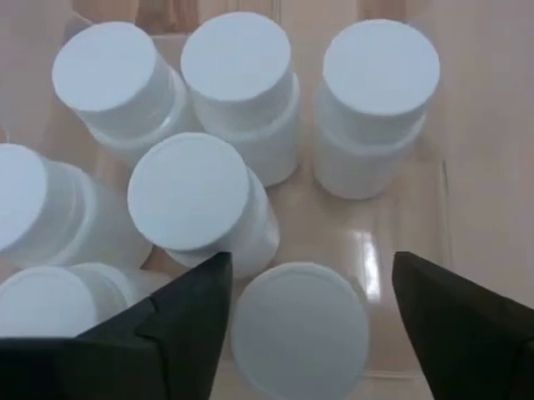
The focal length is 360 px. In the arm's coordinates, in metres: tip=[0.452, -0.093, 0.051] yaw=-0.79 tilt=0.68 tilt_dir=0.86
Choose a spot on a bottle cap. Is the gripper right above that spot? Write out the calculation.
Bottle cap: at (298, 327)
Spot straight below the gripper: (313, 265)
Gap right in the picture ≈ -0.005 m
Gap up in the picture ≈ -0.018 m
Picture right, in the arm's axes = (cos(yaw), sin(yaw)) = (cos(-0.79), sin(-0.79)) = (0.704, -0.710)
Picture up, in the arm's axes = (-sin(yaw), cos(yaw)) = (0.710, 0.704)
Move = gap right × picture right + gap up × picture up = -0.005 × (0.704, -0.710) + (-0.018) × (0.710, 0.704) = (-0.016, -0.009) m
New position = tip + move = (0.452, -0.093) + (-0.016, -0.009) = (0.436, -0.102) m
Distance to move = √((-0.016)² + (-0.009)²) = 0.018 m
Lined up (within 0.02 m)? 0.018 < 0.02, so yes
